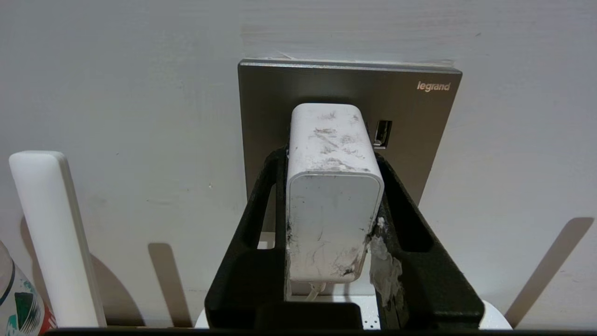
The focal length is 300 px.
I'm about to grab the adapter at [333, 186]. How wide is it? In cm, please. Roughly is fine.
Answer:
3 cm
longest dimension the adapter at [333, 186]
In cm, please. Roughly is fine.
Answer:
7 cm
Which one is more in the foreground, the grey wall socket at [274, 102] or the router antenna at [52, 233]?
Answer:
the router antenna
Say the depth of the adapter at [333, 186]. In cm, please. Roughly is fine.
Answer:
10 cm
